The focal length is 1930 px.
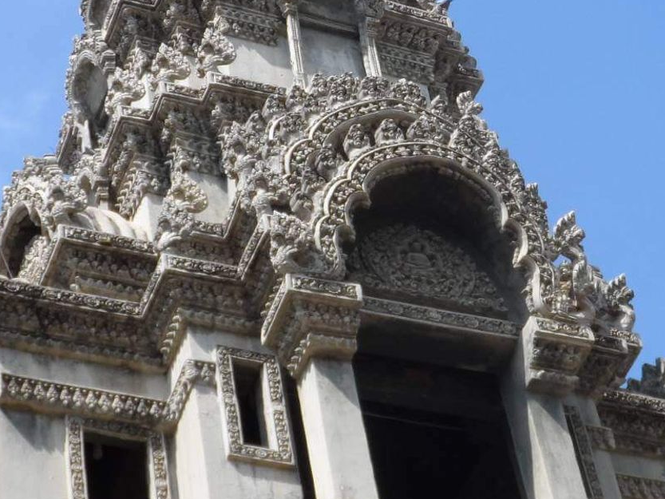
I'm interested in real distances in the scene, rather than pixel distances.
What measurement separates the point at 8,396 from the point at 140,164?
13.1ft

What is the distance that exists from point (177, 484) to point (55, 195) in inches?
126

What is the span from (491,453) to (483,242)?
237cm

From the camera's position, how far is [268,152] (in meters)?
16.1

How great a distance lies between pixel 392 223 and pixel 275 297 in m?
1.65

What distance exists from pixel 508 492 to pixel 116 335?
159 inches

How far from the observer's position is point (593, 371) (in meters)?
15.9

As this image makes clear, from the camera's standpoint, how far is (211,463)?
14.3 m

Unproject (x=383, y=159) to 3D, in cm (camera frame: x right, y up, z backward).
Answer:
(42, 74, -1583)

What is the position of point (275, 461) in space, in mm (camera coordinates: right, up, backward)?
(-420, -1577, -14375)

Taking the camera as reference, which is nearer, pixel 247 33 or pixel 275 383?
pixel 275 383

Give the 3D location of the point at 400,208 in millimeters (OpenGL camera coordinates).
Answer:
(570, 342, -16238)

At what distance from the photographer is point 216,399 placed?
14809mm

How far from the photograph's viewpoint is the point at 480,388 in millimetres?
16249

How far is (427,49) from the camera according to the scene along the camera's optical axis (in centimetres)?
2083

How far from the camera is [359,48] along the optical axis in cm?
2037

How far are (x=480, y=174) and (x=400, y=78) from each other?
3.12m

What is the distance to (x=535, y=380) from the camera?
1503 centimetres

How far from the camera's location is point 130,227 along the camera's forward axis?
17.5m

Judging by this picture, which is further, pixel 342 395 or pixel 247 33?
pixel 247 33
